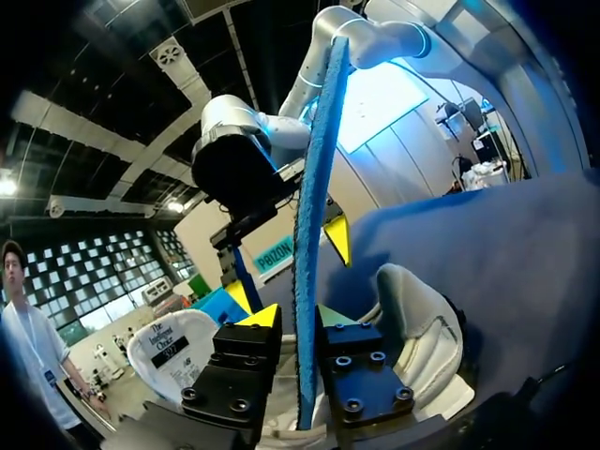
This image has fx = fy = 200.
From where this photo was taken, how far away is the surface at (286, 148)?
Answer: 33.6cm
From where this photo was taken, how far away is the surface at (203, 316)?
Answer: 13.0cm
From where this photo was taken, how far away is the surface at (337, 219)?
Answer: 15.6cm
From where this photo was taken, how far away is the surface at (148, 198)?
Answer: 540.7cm
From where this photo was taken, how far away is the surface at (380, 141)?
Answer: 209.2cm
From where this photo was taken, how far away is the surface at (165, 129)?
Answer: 383.2cm
